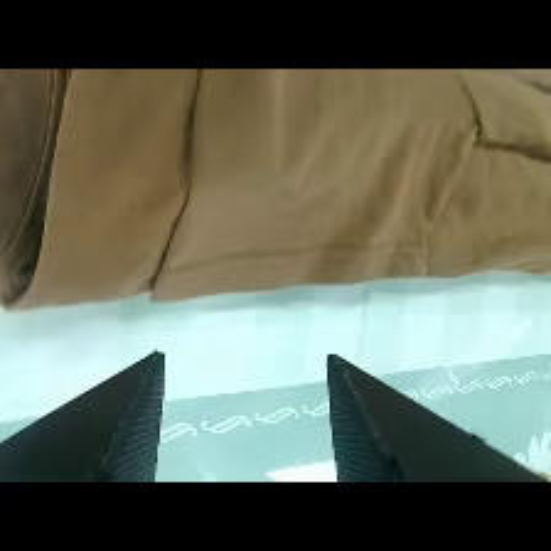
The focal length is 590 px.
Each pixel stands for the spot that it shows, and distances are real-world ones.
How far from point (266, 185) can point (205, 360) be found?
10.4 cm

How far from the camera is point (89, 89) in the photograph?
0.231m

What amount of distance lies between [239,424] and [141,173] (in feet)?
0.555

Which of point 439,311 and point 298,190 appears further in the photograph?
point 439,311

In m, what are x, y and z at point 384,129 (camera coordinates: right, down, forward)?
(0.068, -0.082, 0.311)

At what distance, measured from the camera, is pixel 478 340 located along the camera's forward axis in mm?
445

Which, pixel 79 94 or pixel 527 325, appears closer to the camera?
pixel 79 94

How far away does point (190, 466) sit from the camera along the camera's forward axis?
1.100 feet

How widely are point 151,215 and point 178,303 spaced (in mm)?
74

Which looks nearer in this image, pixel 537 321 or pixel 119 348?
pixel 119 348

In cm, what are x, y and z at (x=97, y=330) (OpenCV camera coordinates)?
(-7.8, 2.3, 29.1)

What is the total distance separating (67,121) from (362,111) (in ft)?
0.487

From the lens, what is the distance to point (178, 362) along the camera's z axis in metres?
0.318

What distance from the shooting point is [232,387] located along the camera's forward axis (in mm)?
339

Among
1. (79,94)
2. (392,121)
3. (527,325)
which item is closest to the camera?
(79,94)

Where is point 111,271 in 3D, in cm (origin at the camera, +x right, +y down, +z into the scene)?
(-6.0, -0.5, 24.5)

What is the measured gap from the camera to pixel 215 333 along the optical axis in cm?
32.6

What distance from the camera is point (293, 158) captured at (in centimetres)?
28.3

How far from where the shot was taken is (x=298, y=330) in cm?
35.5

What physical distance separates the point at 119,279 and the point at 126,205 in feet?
0.106

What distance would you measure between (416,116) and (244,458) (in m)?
0.220

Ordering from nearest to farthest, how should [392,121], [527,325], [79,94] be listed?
1. [79,94]
2. [392,121]
3. [527,325]

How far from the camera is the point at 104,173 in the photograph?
0.765ft
